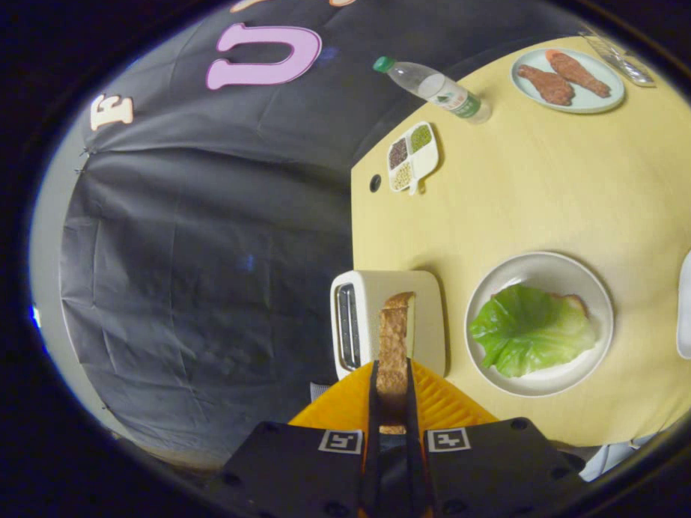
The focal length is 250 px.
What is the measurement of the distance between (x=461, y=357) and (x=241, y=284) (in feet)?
2.202

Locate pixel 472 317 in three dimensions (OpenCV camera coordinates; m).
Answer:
(0.177, 0.095, 0.306)

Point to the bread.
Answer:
[394, 352]

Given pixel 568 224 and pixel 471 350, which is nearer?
pixel 568 224

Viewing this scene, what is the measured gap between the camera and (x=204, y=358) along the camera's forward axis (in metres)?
0.661

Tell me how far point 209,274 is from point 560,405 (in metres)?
0.911

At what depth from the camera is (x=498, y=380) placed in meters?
0.249

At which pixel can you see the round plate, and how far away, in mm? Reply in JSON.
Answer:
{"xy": [509, 279], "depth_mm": 272}

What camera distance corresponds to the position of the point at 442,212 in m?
0.417

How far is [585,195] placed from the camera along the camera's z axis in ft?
0.597

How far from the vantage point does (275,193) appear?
804mm

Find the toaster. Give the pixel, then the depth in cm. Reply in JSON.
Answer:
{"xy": [359, 320], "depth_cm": 31.7}

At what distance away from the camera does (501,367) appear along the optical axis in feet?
0.782

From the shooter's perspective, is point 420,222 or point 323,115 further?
point 323,115

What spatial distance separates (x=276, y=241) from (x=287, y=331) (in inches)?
13.50

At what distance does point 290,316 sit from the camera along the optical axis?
0.789 m

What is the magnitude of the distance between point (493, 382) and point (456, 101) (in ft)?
1.605

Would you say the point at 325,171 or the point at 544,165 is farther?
the point at 325,171

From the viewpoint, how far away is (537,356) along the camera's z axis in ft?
0.656

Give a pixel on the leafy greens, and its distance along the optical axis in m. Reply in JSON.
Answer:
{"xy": [531, 329], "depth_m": 0.208}

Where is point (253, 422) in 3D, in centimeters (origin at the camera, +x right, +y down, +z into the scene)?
(-39.0, 67.2, 66.9)
